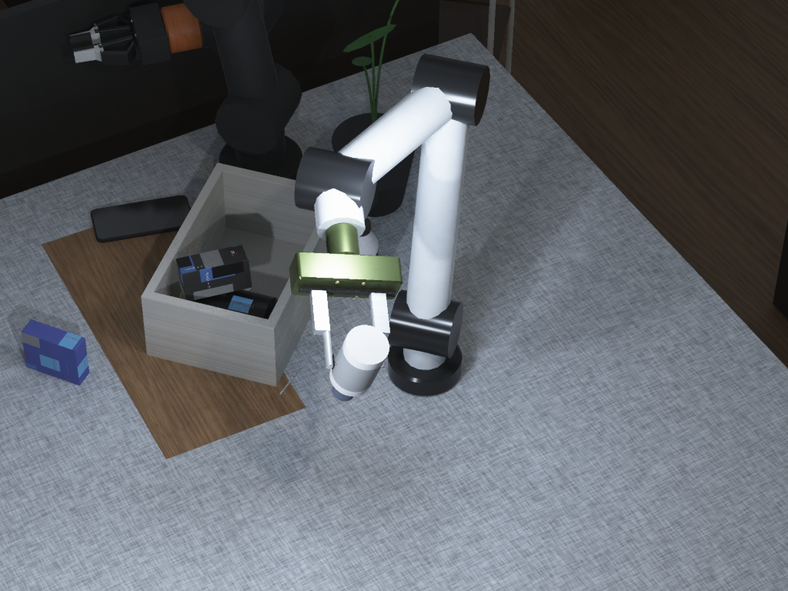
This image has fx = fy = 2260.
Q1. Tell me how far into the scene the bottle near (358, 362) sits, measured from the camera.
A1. about 2.73 meters

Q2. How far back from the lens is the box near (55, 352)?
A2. about 3.21 meters

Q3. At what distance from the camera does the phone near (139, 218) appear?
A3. about 3.47 meters

